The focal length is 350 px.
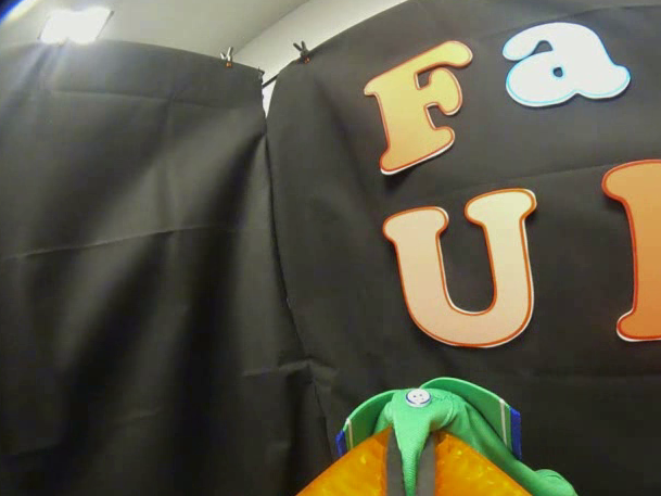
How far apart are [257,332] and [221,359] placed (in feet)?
0.38

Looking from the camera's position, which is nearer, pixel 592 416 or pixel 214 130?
pixel 592 416

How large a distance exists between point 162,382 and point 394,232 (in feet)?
1.99

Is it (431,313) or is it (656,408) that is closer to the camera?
(656,408)

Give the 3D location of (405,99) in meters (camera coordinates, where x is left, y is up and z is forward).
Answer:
(-0.147, 0.385, 0.705)

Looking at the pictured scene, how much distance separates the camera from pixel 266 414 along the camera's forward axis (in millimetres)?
715

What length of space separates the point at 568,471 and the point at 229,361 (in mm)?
766

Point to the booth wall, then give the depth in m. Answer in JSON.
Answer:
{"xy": [140, 294], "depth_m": 0.632}

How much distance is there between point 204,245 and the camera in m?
0.76

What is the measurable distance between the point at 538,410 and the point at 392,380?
345mm

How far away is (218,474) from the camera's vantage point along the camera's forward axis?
59.7 centimetres

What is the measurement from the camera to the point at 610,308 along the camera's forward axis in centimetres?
40.5

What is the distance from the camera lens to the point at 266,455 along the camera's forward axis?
0.67 meters

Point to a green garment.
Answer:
(431, 424)

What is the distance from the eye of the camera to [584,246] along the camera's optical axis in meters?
0.44

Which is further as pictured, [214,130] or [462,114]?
[214,130]

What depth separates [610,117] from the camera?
1.294ft

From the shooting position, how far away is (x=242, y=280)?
810mm

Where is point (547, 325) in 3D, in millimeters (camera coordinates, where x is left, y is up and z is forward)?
(-356, -144, 486)
